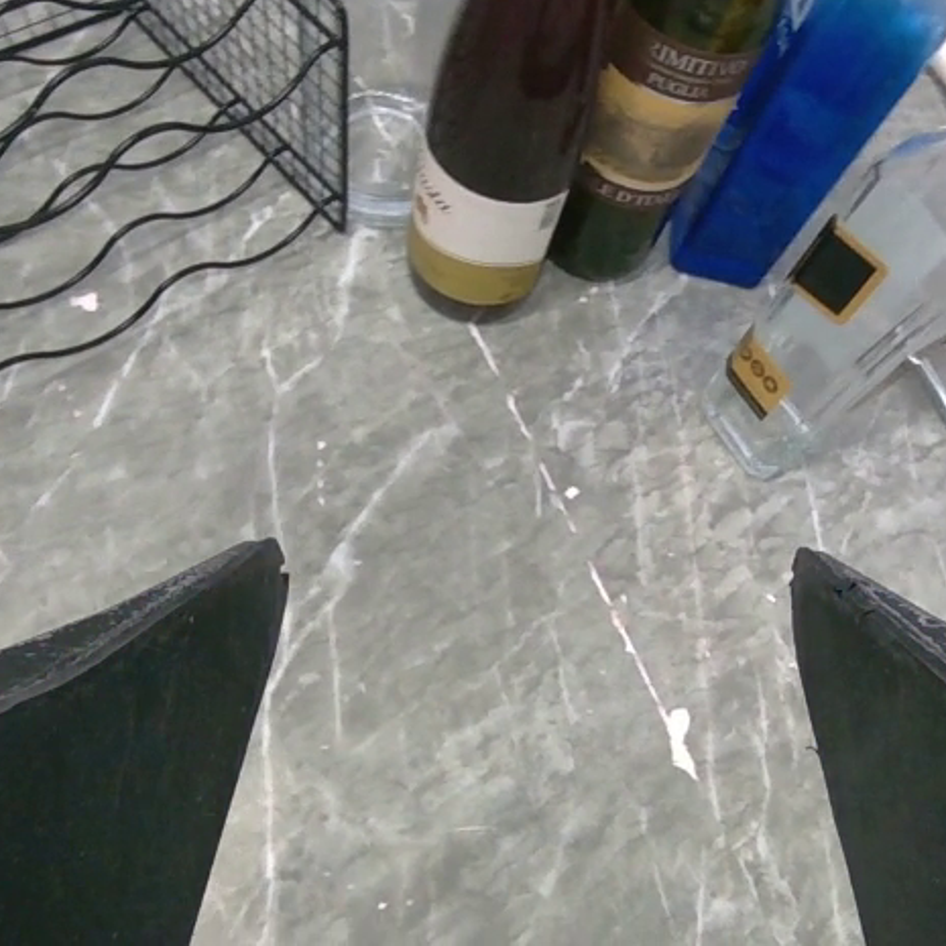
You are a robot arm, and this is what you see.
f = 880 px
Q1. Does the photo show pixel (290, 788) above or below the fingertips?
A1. Pixel (290, 788) appears below the fingertips in the photo.

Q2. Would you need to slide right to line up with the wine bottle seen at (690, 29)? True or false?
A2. True

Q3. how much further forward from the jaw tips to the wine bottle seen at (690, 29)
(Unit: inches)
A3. It's 11.4 inches.

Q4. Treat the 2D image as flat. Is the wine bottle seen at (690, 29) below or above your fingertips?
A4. The wine bottle seen at (690, 29) appears above the fingertips in the 2D image.

